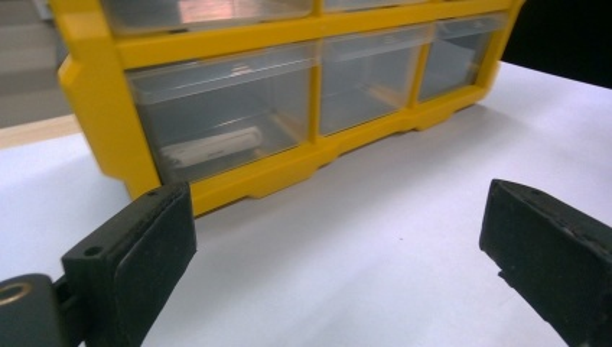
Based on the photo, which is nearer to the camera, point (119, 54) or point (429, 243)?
point (119, 54)

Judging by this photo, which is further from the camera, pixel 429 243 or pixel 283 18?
pixel 429 243

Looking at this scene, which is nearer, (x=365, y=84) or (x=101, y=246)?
(x=101, y=246)

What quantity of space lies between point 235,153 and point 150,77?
0.253 ft

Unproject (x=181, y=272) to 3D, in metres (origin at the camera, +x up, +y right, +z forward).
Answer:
(-0.027, -0.035, 0.086)

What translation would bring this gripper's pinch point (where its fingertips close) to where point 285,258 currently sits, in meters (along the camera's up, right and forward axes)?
(-0.045, -0.023, 0.080)

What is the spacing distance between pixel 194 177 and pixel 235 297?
8.3cm

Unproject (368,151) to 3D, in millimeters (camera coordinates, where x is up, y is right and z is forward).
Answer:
(21, 58, 290)

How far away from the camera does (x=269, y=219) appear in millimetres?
218

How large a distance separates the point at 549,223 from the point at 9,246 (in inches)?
10.72

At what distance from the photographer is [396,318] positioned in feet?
0.544

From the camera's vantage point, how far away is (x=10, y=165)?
0.856 feet

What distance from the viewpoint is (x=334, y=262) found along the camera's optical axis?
19.2 cm

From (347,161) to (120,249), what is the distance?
22.8 centimetres

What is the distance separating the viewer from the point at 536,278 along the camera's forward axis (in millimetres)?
74

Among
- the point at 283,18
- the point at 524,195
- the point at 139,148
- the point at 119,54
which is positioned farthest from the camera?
the point at 283,18

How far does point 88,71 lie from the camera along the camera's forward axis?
0.445 feet

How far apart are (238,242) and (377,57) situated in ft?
0.587

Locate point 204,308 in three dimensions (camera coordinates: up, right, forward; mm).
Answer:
(-71, -54, 165)

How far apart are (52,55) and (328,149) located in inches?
51.22

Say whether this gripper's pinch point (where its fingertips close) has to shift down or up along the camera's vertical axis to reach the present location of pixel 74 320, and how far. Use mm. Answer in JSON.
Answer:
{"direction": "down", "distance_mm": 19}

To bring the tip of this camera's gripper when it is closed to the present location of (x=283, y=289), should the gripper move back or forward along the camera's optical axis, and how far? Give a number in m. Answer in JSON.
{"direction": "forward", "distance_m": 0.063}

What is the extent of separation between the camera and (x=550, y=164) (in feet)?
0.941

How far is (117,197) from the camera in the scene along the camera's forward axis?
233mm

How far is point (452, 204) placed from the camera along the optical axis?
23.8 cm

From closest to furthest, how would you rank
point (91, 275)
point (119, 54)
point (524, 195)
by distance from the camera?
point (91, 275)
point (524, 195)
point (119, 54)

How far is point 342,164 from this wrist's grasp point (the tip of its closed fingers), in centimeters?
16.1
